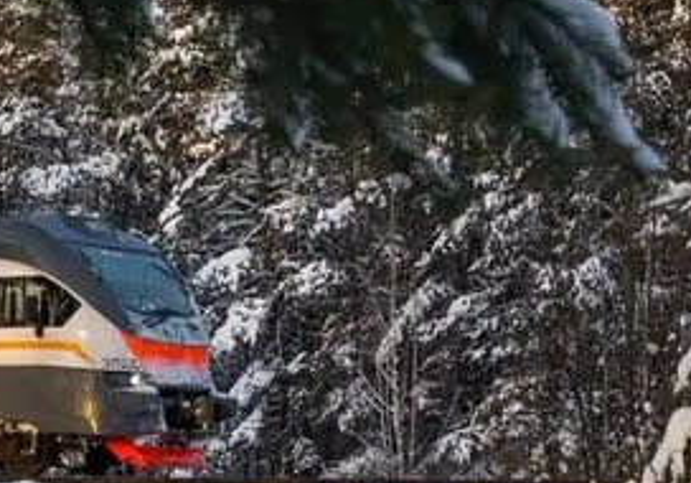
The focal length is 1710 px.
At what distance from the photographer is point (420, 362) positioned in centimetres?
2562

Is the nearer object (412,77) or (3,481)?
(412,77)

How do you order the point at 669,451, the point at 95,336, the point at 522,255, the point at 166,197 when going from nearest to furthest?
the point at 669,451 → the point at 522,255 → the point at 95,336 → the point at 166,197

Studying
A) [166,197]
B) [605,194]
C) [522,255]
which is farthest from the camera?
[166,197]

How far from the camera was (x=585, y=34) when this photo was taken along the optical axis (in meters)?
1.82

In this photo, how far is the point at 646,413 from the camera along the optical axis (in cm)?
1002

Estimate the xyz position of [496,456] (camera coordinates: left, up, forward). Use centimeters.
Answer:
(-181, -258, 2052)

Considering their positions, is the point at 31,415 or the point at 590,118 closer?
the point at 590,118

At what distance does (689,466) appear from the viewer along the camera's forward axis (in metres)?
8.33

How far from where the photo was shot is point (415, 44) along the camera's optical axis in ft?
5.55

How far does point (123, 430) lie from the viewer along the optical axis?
691 inches

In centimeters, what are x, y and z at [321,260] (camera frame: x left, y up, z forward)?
(38, -30, 2662)

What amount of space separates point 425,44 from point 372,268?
23258 millimetres

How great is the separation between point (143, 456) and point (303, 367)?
9743 millimetres

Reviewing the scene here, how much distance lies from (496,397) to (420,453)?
211 centimetres

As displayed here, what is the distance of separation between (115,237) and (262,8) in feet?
56.5

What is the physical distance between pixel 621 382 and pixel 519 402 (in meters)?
12.2

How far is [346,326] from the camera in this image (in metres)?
26.8

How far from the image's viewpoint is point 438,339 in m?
25.6

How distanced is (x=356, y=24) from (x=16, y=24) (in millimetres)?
637

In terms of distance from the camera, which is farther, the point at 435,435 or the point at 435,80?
the point at 435,435

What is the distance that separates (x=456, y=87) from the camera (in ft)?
5.80

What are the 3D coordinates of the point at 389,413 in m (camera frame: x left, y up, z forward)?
(-0.66, -2.53, 25.23)
